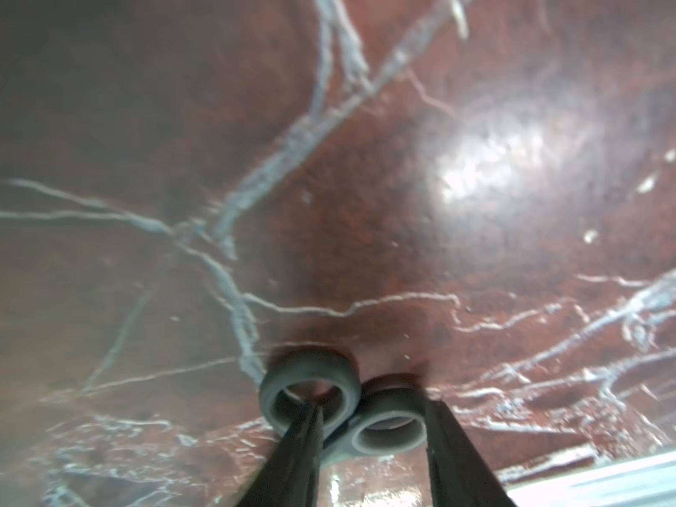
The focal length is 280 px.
the blue-handled scissors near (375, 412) fingertip range ... 4 mm
